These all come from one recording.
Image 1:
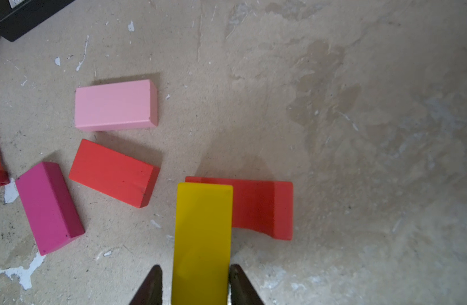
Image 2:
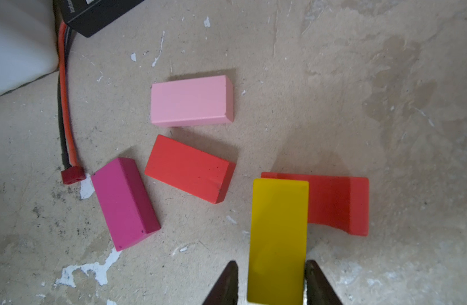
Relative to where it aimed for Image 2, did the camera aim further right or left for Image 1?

right

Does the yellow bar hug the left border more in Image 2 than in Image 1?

no

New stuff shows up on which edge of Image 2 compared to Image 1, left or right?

left

